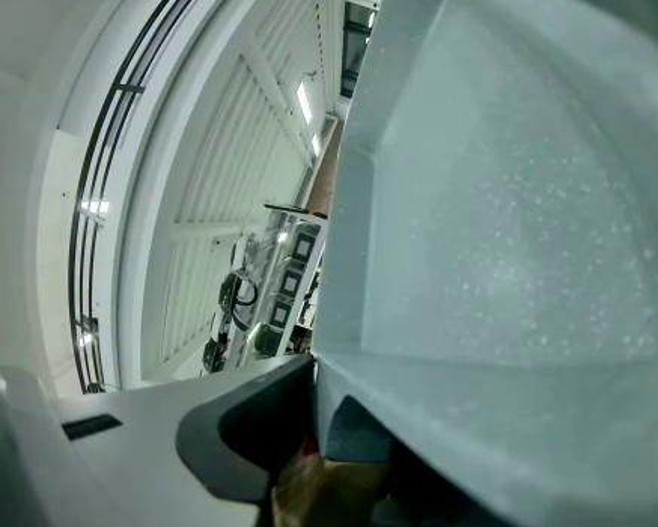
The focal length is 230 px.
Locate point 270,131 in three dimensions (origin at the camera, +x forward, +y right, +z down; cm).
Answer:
(346.1, -102.6, -220.8)

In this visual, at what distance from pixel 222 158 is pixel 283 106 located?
1323 millimetres

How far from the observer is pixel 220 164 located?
257.7cm

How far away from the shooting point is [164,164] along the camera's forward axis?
1477 millimetres

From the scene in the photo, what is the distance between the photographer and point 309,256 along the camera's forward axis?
1.89m

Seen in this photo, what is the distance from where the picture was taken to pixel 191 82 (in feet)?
4.36

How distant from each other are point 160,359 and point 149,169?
2.56 metres

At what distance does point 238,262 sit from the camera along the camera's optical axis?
5.732 feet

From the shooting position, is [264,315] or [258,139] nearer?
[264,315]

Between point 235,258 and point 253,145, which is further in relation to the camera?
point 253,145

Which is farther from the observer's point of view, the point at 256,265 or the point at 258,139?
the point at 258,139

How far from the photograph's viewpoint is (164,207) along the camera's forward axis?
162.3 cm

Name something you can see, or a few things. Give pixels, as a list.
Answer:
- pan [530, 211]
- handle [354, 434]

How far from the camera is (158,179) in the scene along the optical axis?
1.50m

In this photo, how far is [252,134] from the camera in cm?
296.4

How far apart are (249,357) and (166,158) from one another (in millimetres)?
1911

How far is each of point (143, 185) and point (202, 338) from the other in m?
3.08

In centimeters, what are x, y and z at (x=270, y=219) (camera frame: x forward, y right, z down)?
(168.9, -44.8, -33.3)
